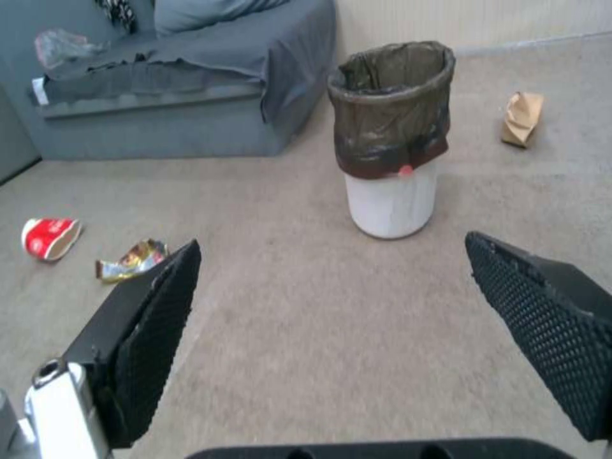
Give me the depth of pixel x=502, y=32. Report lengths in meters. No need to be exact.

1.39 m or so.

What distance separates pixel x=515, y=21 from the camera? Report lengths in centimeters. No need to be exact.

It's roughly 135 cm from the lens.

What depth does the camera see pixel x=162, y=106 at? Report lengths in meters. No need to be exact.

About 1.18 m.

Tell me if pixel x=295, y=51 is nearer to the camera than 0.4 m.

No.

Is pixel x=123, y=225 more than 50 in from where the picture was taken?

No.

